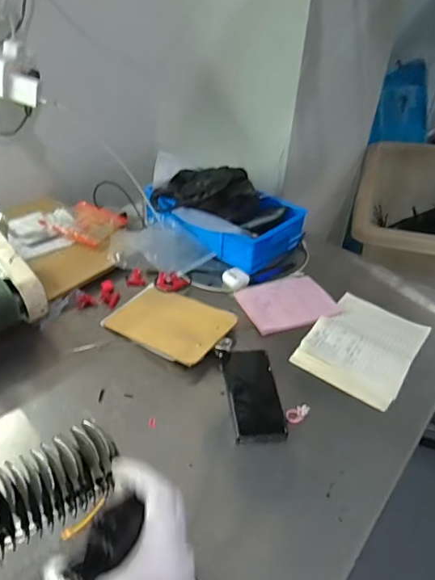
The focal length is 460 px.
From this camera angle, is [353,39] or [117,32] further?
[353,39]

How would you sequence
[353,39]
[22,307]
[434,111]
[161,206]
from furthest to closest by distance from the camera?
[434,111] > [353,39] > [161,206] > [22,307]

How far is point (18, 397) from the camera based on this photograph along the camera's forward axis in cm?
70.3

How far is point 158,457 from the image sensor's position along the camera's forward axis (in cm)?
64.3

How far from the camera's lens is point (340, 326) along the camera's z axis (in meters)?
0.833

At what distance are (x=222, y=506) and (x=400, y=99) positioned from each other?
2.052 meters

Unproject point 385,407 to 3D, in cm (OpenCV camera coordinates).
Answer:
(26.0, 18.2, 72.3)

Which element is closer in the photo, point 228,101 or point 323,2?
point 323,2

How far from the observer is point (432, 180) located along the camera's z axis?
159.2cm

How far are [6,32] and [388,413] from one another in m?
1.029

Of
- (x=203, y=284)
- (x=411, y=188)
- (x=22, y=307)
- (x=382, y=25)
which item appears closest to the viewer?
(x=22, y=307)

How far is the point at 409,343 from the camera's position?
83.9 cm

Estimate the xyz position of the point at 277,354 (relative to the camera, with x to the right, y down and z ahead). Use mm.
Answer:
(103, 110, 797)

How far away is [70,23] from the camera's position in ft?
3.253

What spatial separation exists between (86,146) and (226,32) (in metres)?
0.450

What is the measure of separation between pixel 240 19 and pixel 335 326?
2.553 feet

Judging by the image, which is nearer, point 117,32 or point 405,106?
point 117,32

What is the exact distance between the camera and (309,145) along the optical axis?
128.3 cm

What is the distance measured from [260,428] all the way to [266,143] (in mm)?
808

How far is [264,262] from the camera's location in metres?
0.995

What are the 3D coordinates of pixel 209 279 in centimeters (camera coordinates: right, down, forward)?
(-1.6, -2.3, 96.1)

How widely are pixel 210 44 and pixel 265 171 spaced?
1.154 feet

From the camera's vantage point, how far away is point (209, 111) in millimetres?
1276
